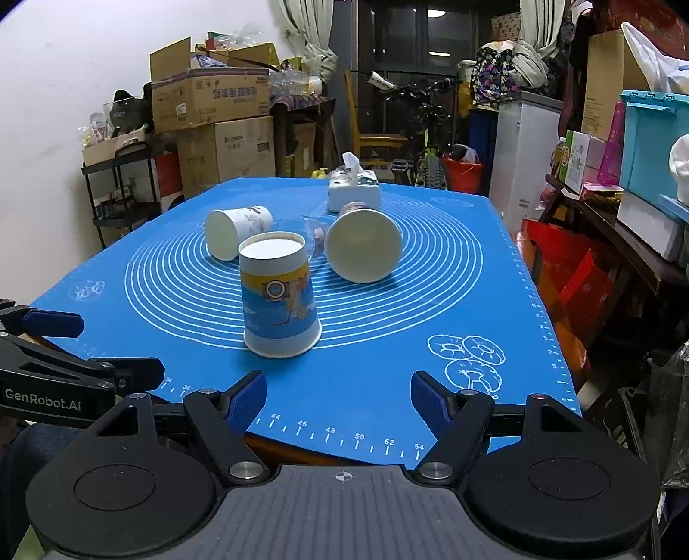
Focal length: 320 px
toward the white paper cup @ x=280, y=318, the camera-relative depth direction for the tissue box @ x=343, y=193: closer
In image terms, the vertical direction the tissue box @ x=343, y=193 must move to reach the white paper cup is down.
